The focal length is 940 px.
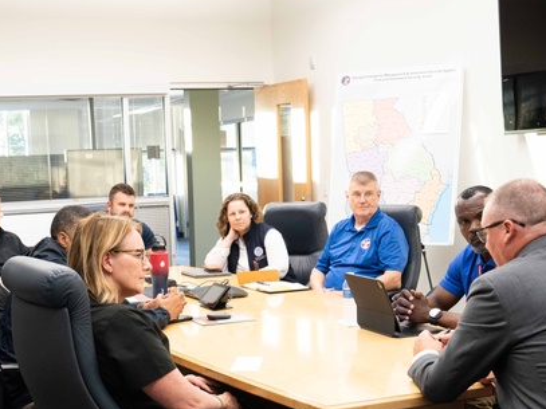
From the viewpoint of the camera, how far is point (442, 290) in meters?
3.72

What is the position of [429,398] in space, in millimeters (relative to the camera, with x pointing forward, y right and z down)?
(2377, 390, 488)

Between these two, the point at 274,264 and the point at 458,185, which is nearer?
the point at 274,264

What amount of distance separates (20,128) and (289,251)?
10.7ft

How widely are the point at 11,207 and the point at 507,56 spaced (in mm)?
4121

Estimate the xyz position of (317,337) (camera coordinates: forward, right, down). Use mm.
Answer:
(3242, 150, 458)

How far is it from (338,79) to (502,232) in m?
5.21

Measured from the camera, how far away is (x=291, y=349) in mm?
3044

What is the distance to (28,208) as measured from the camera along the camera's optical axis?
7.75 metres

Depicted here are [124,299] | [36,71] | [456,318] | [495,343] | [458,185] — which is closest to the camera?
[495,343]

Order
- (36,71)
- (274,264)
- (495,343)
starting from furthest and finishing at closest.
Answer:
(36,71) → (274,264) → (495,343)

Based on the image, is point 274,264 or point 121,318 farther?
point 274,264

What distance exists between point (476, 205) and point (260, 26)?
5693 millimetres

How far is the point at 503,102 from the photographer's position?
5836 millimetres

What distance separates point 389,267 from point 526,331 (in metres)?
2.42

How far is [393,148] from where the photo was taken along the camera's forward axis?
22.3ft

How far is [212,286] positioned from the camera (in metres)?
3.98

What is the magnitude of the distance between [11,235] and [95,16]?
3.72 metres

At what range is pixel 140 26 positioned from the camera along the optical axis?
822 cm

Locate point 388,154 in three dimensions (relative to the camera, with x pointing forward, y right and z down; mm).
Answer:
(6856, 806, -343)

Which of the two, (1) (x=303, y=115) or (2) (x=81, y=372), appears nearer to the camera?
(2) (x=81, y=372)

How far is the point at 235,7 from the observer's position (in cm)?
865

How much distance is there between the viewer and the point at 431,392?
234 centimetres
